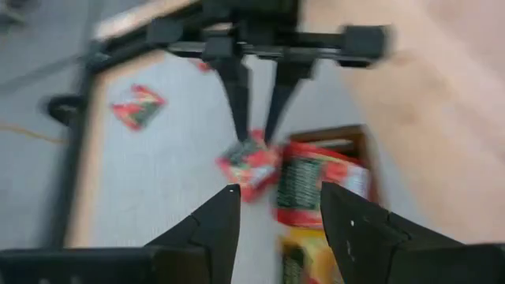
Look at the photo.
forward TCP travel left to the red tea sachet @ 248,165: 17 cm.
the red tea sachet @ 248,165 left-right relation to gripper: Left.
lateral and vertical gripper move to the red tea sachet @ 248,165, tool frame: Left by 2 cm, down by 7 cm.
